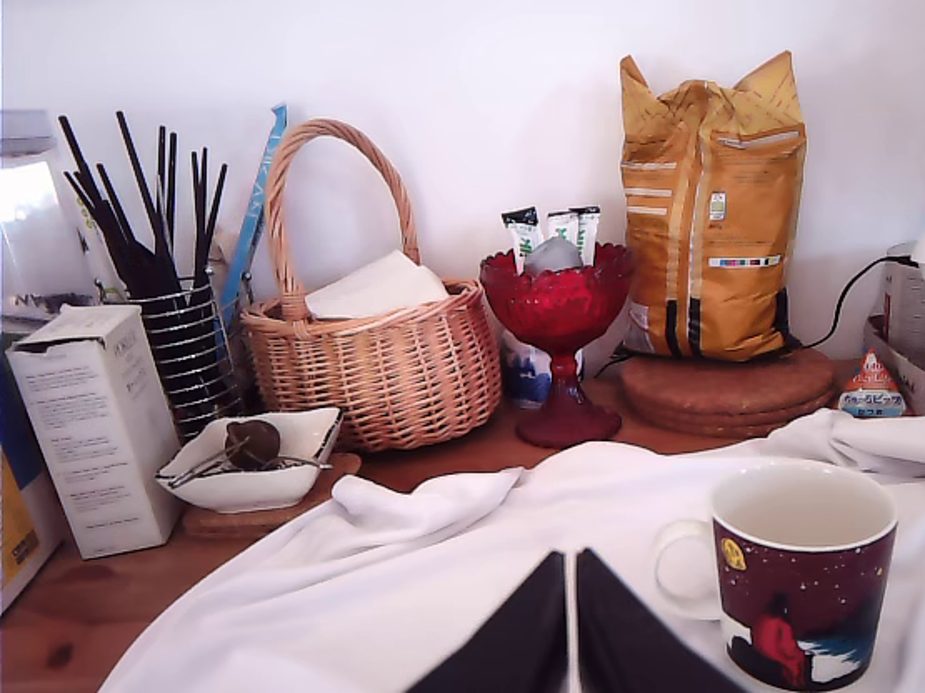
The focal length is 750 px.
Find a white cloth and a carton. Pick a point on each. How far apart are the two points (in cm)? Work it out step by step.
White cloth: pixel (417, 568), depth ≈ 45.0 cm
Carton: pixel (95, 423), depth ≈ 48.5 cm
Difference in the image plane ≈ 22.8 cm
Depth difference = 48.5 - 45.0 = 3.5 cm
Straight-line distance = sqrt(difference in the image plane^2 + depth difference^2) = sqrt(22.8^2 + 3.5^2) = 23.1 cm
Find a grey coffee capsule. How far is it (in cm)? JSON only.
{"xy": [550, 255], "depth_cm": 60.0}
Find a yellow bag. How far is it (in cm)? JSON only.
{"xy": [712, 209], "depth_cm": 61.6}
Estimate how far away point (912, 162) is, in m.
0.672
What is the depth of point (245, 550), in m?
0.477
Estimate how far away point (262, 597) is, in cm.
42.6
